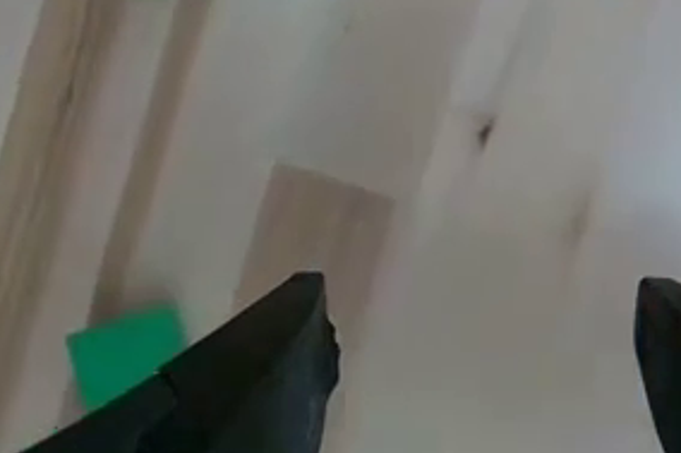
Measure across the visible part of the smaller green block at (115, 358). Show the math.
True size ≈ 3.2 cm
Edges: (74, 375), (183, 331)
Size in the image = √((183 − 74)² + (375 − 331)²) = 118 px
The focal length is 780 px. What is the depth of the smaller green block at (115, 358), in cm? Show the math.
Depth = focal length × true size ÷ size in the image = 780 × 3.2 ÷ 118 = 21.2 cm
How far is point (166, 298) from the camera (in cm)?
23.3
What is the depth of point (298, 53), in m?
0.228
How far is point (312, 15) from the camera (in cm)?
22.7
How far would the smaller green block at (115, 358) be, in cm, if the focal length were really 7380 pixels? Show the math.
Depth = focal length × true size ÷ size in the image = 7380 × 3.2 ÷ 118 = 200.1 cm
